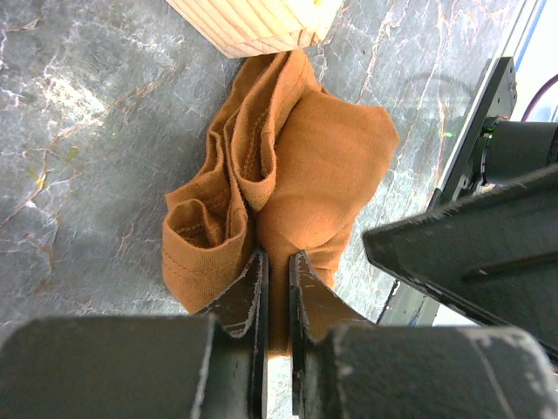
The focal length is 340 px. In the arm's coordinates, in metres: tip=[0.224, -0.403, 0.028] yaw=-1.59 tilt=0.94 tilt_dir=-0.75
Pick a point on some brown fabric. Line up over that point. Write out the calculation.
Brown fabric: at (299, 157)
Where the gripper would land: (251, 242)
Error right in the image ≈ 0.000 m
Error up in the image ≈ 0.042 m
Image right, in the arm's axes = (cos(yaw), sin(yaw)) = (cos(-1.59), sin(-1.59)) = (-0.019, -1.000)
Image up, in the arm's axes = (-sin(yaw), cos(yaw)) = (1.000, -0.019)
Move = error right × image right + error up × image up = 0.000 × (-0.019, -1.000) + 0.042 × (1.000, -0.019) = (0.042, -0.001) m
New position = tip + move = (0.224, -0.403) + (0.042, -0.001) = (0.266, -0.404) m
Distance to move = √(0.042² + (-0.001)²) = 0.042 m
Already lined up (within 0.02 m)? 0.042 ≥ 0.02, so no
